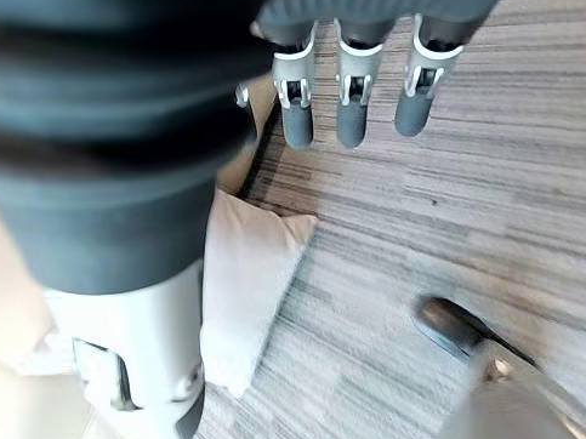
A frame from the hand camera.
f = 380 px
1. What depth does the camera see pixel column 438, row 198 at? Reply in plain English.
Along the camera's viewing axis, pixel column 438, row 198 is 61.9 centimeters out.
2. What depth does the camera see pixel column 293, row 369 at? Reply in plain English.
Along the camera's viewing axis, pixel column 293, row 369 is 70.2 centimeters out.
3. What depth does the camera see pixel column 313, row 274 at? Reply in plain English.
Along the camera's viewing axis, pixel column 313, row 274 is 70.6 centimeters out.
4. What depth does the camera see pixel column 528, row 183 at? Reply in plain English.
Along the camera's viewing axis, pixel column 528, row 183 is 55.7 centimeters out.
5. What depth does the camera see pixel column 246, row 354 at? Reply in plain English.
Along the camera's viewing axis, pixel column 246, row 354 is 74.5 centimeters out.
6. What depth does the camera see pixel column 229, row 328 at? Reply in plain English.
Along the camera's viewing axis, pixel column 229, row 328 is 75.5 centimeters out.
